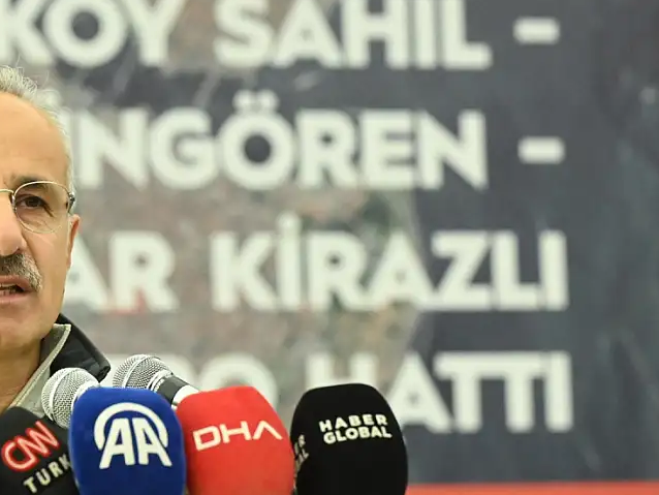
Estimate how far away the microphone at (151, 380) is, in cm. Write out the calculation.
Opposite edges: (115, 366), (198, 391)
Real size parallel to the image plane ≈ 6.9 cm
Apparent size = √((198 - 115)² + (391 - 366)²) = 87 px
Focal length ≈ 5060 px
Distance from the camera = focal length × real size / apparent size = 5060 × 6.9 / 87 = 401.3 cm
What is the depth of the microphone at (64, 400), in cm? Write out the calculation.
Opposite edges: (86, 370), (50, 419)
Real size parallel to the image plane ≈ 4.8 cm
Apparent size = √((86 - 50)² + (419 - 370)²) = 61 px
Distance from the camera = focal length × real size / apparent size = 5060 × 4.8 / 61 = 398.2 cm
